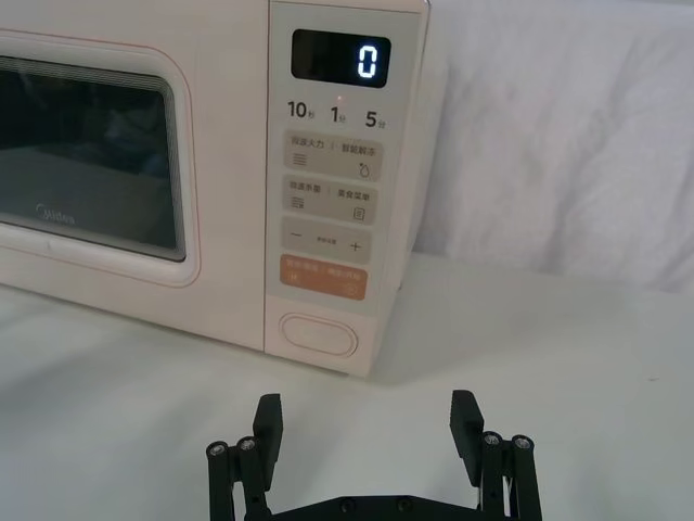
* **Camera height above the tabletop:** 22.6 cm
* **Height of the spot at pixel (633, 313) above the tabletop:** 0.0 cm
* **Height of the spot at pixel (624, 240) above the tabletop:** 3.2 cm
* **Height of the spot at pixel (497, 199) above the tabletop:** 5.7 cm
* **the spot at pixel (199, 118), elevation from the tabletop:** 17.6 cm
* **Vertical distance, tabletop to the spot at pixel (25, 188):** 10.3 cm
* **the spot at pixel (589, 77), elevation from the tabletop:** 21.6 cm
